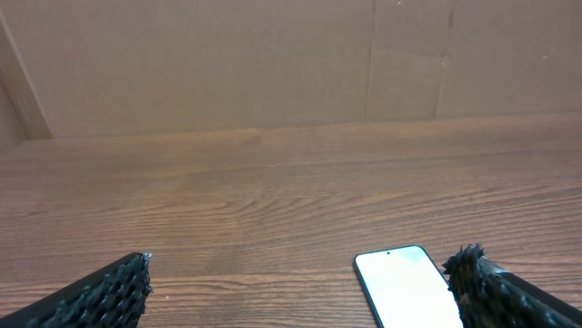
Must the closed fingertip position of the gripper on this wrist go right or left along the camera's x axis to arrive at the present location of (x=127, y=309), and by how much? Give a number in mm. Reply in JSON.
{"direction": "left", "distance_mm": 46}

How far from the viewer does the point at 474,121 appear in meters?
0.60

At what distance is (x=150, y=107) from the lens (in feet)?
1.97

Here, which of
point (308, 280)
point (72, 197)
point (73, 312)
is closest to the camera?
point (73, 312)

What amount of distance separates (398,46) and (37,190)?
66.4 centimetres

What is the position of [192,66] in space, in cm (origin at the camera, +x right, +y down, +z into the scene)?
(-19.0, -18.7, 56.4)

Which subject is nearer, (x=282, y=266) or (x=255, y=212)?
(x=282, y=266)

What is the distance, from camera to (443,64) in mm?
573

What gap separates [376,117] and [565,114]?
1.278 ft

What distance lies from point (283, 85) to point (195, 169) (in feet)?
0.78

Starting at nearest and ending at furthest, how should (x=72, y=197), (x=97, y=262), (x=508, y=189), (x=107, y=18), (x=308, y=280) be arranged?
(x=308, y=280) < (x=97, y=262) < (x=508, y=189) < (x=72, y=197) < (x=107, y=18)

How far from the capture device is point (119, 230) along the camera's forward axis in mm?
367

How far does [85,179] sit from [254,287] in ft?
1.22

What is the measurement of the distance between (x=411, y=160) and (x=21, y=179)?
65.1 centimetres

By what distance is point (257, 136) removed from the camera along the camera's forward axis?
58.7 cm

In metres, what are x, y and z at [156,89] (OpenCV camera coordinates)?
(-0.267, -0.148, 0.582)

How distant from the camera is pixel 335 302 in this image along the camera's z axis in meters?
0.27

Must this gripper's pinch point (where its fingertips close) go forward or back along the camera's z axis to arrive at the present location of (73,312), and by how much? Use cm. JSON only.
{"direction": "back", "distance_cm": 3.1}

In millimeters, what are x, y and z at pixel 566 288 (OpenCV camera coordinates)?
(253, 113, 269)

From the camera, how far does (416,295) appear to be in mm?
263

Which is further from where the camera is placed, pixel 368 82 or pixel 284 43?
pixel 368 82

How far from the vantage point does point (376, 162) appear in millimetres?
480

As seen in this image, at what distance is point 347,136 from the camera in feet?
1.87

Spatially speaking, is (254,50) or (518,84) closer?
(254,50)

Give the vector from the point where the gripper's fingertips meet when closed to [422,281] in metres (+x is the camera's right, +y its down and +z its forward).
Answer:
(0.123, 0.076, 0.180)

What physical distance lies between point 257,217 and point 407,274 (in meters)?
0.19

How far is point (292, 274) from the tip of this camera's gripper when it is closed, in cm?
21.6
